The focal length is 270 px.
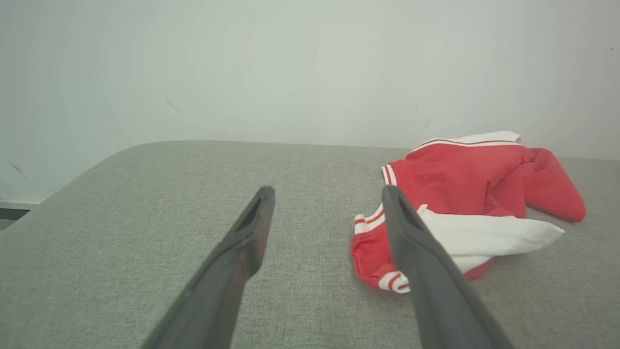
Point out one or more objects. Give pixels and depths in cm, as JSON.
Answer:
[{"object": "garment", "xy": [469, 191], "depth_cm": 25.9}]

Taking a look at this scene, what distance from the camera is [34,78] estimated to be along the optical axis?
601 mm

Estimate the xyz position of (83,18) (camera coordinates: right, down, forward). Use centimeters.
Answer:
(-45.3, -31.5, 54.6)

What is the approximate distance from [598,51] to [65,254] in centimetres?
96.2

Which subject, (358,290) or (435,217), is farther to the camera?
(435,217)

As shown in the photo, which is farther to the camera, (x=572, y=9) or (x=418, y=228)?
(x=572, y=9)

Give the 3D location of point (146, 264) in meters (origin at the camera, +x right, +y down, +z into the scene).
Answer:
(-0.140, 0.077, 0.230)

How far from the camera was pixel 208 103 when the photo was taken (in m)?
0.614

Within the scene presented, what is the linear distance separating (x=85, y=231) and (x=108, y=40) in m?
0.482

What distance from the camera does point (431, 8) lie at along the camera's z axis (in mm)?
513

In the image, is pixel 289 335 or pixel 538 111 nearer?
pixel 289 335

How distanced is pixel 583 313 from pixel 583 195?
22.4 cm

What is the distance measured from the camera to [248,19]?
0.539m

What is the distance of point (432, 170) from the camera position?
311 mm

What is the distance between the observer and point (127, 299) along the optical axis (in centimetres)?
20.2

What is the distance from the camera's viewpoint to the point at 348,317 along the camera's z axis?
189 millimetres

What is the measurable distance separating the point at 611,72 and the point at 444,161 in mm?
599

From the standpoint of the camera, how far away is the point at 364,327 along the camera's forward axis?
0.600 ft
